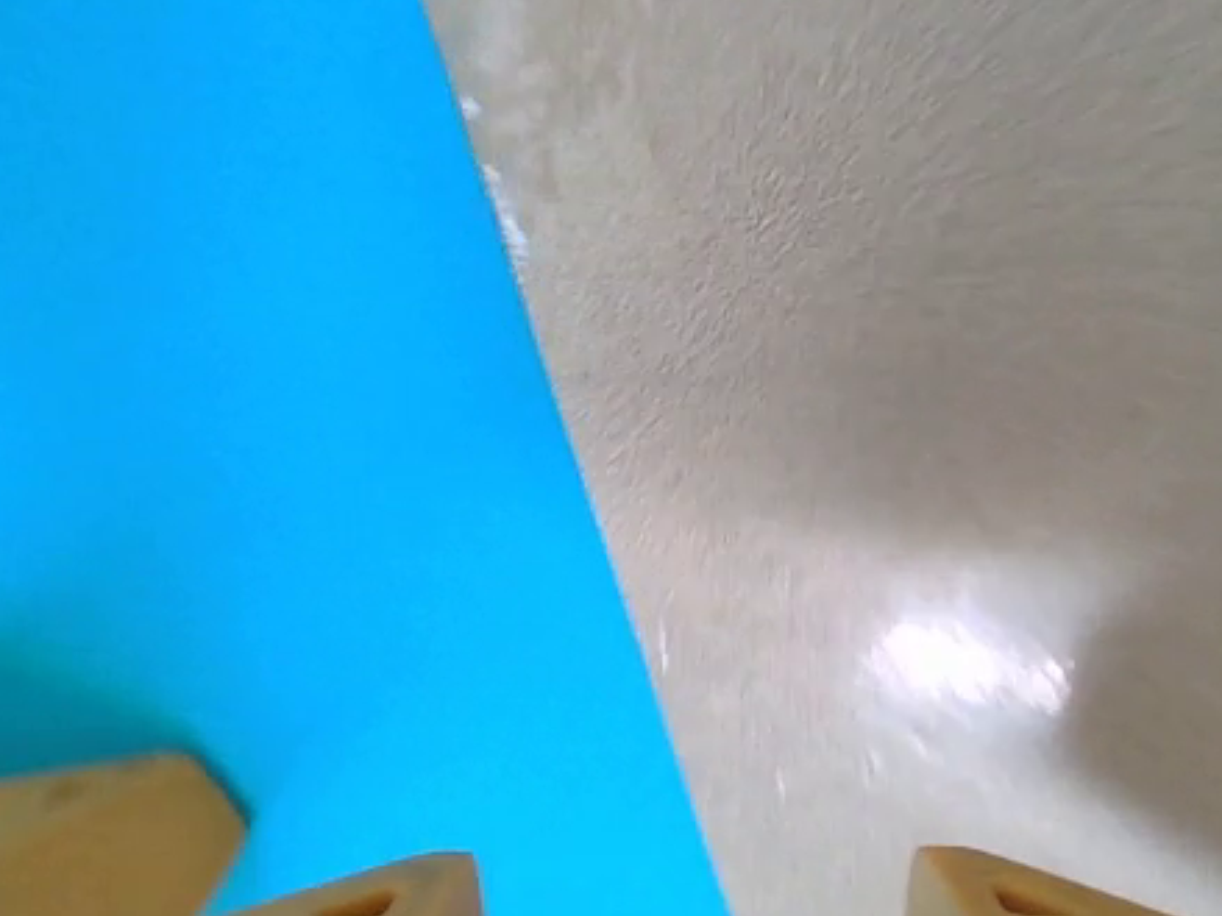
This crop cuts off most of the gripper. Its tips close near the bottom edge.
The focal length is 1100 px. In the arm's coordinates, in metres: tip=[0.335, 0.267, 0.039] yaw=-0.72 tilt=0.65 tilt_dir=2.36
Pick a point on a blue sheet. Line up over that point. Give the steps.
Blue sheet: at (190, 460)
Spot straight below the gripper: (856, 744)
Offset right in the image ≈ -0.068 m
Offset up in the image ≈ 0.024 m
Image right, in the arm's axes = (cos(yaw), sin(yaw)) = (cos(-0.72), sin(-0.72)) = (0.752, -0.659)
Image up, in the arm's axes = (-sin(yaw), cos(yaw)) = (0.659, 0.752)
Move = offset right × image right + offset up × image up = -0.068 × (0.752, -0.659) + 0.024 × (0.659, 0.752) = (-0.035, 0.063) m
New position = tip + move = (0.335, 0.267) + (-0.035, 0.063) = (0.300, 0.330) m
Distance to move = √((-0.035)² + 0.063²) = 0.072 m
Lined up to begin with (within 0.02 m)? 0.072 ≥ 0.02, so no
